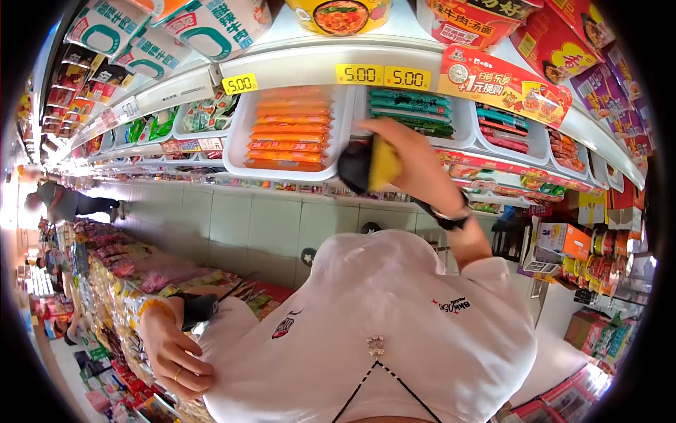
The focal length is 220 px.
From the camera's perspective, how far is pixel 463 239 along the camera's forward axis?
299 millimetres

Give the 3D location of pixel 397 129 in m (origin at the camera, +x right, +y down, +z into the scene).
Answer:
(0.072, -0.085, 0.221)

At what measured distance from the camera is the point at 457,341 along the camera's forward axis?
164 millimetres

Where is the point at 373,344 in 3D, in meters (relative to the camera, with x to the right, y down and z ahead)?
(0.044, 0.146, 0.193)

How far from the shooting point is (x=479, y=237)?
0.295m

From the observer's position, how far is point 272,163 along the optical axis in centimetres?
40.4

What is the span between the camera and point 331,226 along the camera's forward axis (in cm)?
149.4

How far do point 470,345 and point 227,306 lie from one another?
0.360 m

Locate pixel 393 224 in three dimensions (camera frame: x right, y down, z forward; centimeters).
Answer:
(41.4, 12.3, 142.5)

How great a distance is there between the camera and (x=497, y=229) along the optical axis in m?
1.275

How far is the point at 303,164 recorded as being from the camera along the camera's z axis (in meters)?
0.395

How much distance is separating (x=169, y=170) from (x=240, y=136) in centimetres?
100.3

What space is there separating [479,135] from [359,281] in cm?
35.3

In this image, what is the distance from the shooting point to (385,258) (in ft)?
1.282

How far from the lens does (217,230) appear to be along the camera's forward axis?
158.4 cm
